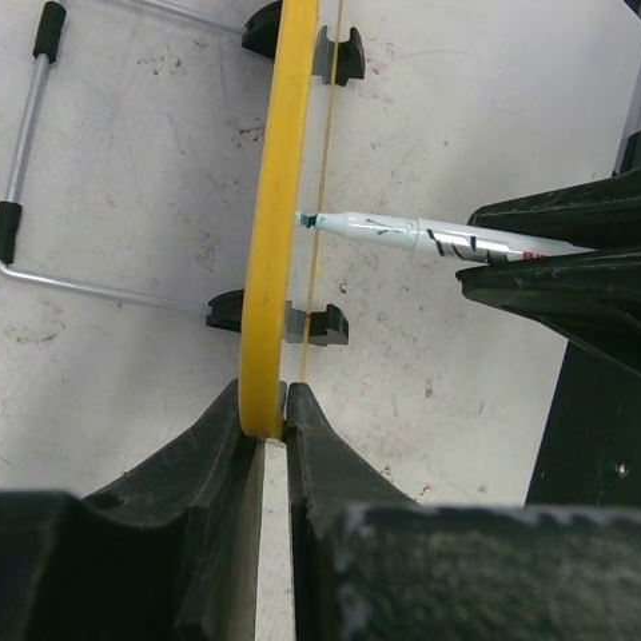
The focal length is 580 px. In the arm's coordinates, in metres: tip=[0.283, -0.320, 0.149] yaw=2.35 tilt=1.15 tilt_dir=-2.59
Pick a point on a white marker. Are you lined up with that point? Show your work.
White marker: pixel (430, 237)
Where the gripper would land if lowered vertically: (147, 417)
Offset right in the picture ≈ 0.042 m
Offset up in the picture ≈ 0.046 m
Picture right, in the arm's axes = (cos(yaw), sin(yaw)) = (cos(2.35), sin(2.35)) = (-0.703, 0.711)
Picture up, in the arm's axes = (-sin(yaw), cos(yaw)) = (-0.711, -0.703)
Move = offset right × picture right + offset up × picture up = 0.042 × (-0.703, 0.711) + 0.046 × (-0.711, -0.703) = (-0.062, -0.002) m
New position = tip + move = (0.283, -0.320) + (-0.062, -0.002) = (0.221, -0.322) m
Length of the move = √((-0.062)² + (-0.002)²) = 0.062 m
Lined up (within 0.02 m)? 0.062 ≥ 0.02, so no
